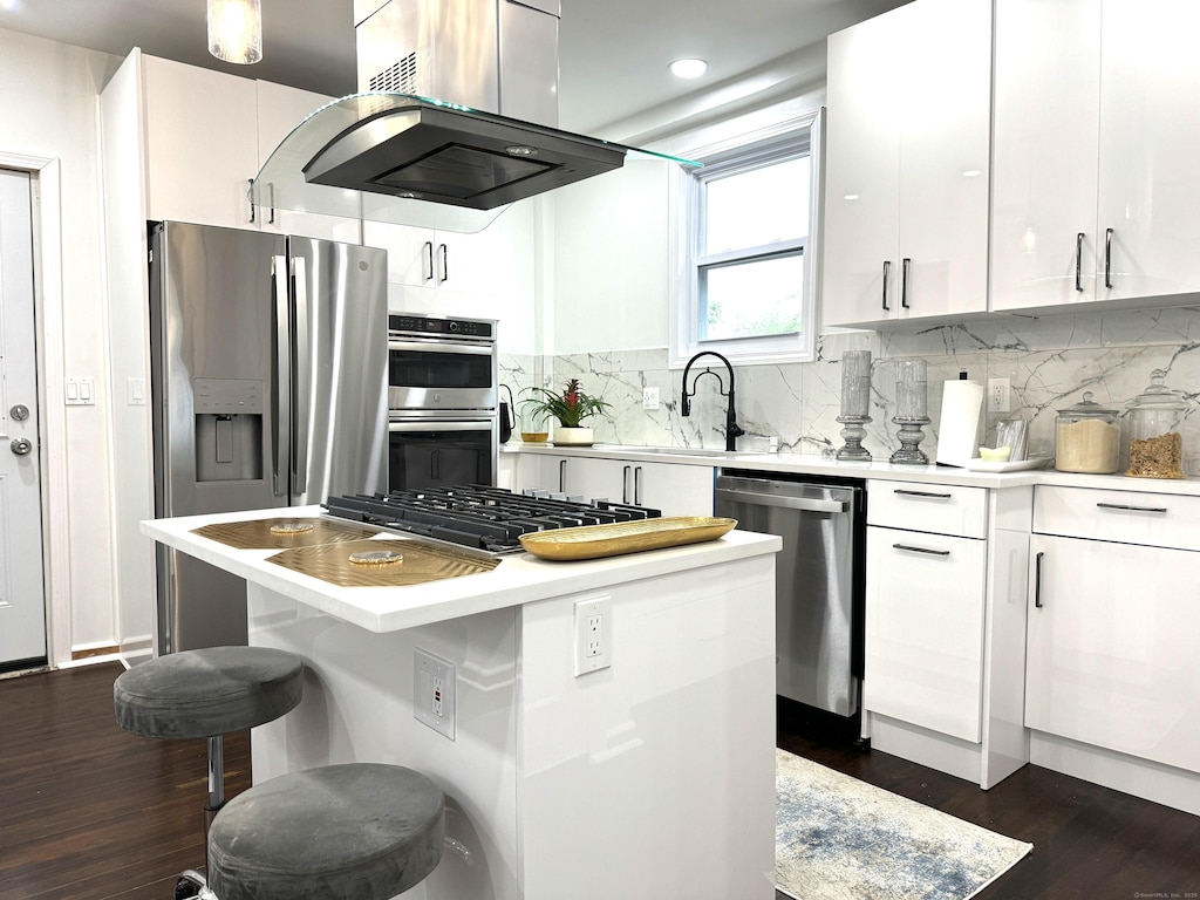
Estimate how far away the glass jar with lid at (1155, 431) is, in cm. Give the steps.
Endpoints: (1156, 369), (1154, 478)
Actual size ≈ 34.0 cm
Size in the image = √((1156 - 1154)² + (478 - 369)²) = 109 px
Focal length ≈ 840 px
Distance from the camera = focal length × actual size / size in the image = 840 × 34.0 / 109 = 262.0 cm
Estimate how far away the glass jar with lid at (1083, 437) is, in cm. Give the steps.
Endpoints: (1087, 391), (1087, 474)
Actual size ≈ 26.3 cm
Size in the image = 474 - 391 = 83 px
Distance from the camera = focal length × actual size / size in the image = 840 × 26.3 / 83 = 266.2 cm
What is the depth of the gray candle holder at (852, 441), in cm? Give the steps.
Endpoints: (853, 417), (853, 461)
Actual size ≈ 17.6 cm
Size in the image = 461 - 417 = 44 px
Distance from the camera = focal length × actual size / size in the image = 840 × 17.6 / 44 = 336.0 cm
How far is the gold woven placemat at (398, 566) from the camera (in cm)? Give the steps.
Endpoints: (266, 560), (501, 560)
Actual size ≈ 39.5 cm
Size in the image = 501 - 266 = 235 px
Distance from the camera = focal length × actual size / size in the image = 840 × 39.5 / 235 = 141.2 cm
